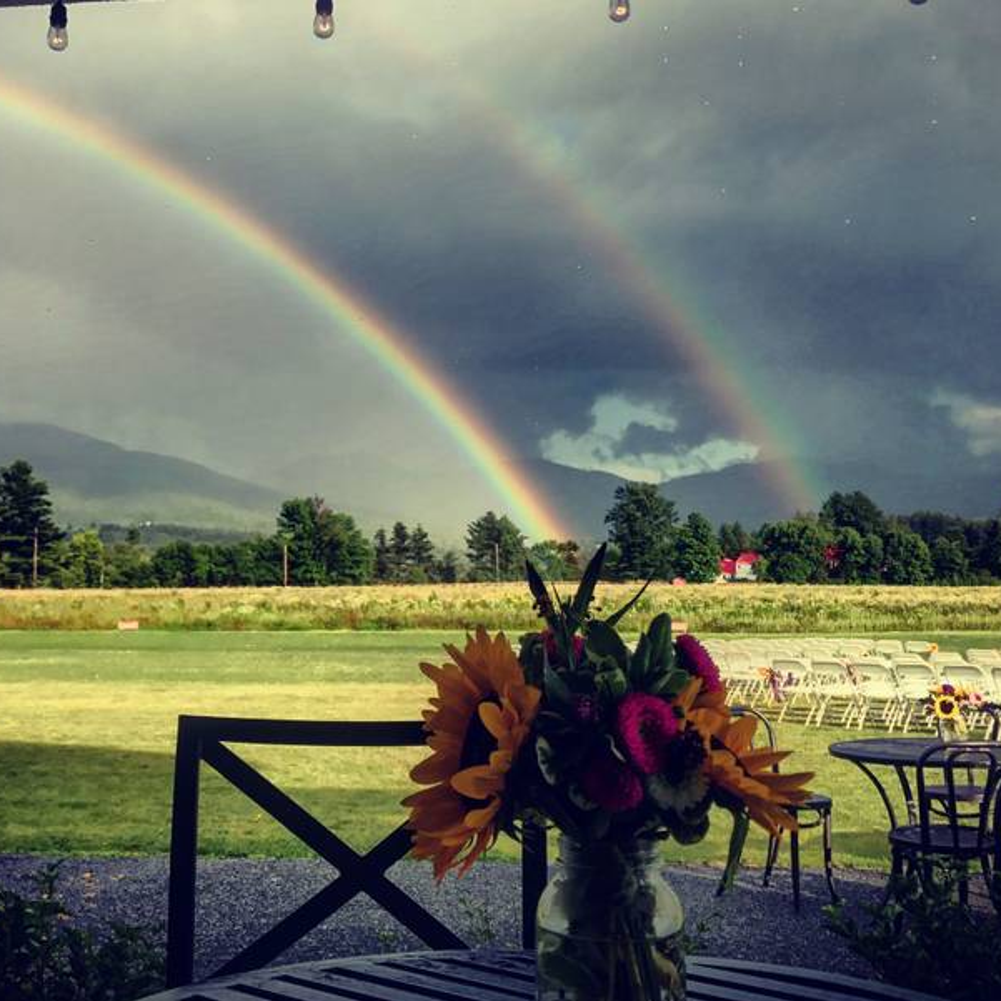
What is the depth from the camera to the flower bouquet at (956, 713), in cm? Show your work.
Edges: (945, 680), (945, 741)
Actual size across the view ≈ 25.8 cm
Apparent size = 741 − 680 = 61 px
Focal length ≈ 1040 px
Distance from the camera = focal length × actual size / apparent size = 1040 × 25.8 / 61 = 439.9 cm
